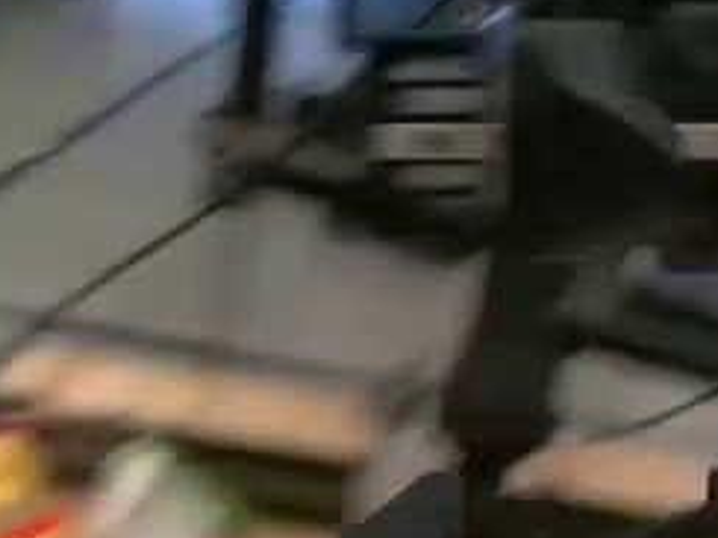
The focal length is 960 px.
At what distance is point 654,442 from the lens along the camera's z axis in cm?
85.2

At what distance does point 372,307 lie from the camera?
2.994m

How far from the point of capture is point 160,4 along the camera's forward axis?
5701 millimetres

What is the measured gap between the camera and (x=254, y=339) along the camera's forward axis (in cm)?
270.8

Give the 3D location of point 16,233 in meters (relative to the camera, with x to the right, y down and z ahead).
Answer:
(-1.035, -0.101, 3.105)

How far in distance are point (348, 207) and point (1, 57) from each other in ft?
14.106

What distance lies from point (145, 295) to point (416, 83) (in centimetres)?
266.7

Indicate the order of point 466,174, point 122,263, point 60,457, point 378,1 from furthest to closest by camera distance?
point 122,263 → point 378,1 → point 60,457 → point 466,174

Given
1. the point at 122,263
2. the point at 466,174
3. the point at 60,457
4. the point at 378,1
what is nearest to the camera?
the point at 466,174

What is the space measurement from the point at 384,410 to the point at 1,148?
129.60 inches

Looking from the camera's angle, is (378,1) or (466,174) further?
(378,1)

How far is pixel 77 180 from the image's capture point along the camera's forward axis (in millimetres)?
3578

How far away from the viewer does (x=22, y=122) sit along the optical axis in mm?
4087

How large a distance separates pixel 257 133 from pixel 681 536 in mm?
641

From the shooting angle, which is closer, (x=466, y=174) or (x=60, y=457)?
(x=466, y=174)

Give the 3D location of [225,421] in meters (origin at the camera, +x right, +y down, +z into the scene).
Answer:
(-0.106, 0.126, 0.796)

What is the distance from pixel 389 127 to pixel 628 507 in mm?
551

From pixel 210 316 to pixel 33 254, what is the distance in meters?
0.599

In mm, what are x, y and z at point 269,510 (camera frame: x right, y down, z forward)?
(-62, 173, 688)

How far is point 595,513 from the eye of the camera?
0.709 metres

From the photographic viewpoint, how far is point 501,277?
654 millimetres

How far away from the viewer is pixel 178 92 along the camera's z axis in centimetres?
482.9
